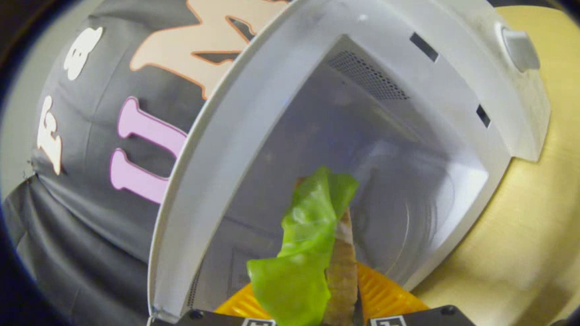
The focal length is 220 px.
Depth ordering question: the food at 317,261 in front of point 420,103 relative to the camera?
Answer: yep
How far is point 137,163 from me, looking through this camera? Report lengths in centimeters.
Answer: around 45.6 centimeters
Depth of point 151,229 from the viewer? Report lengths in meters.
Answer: around 0.463 meters
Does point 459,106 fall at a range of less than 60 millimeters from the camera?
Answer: nope
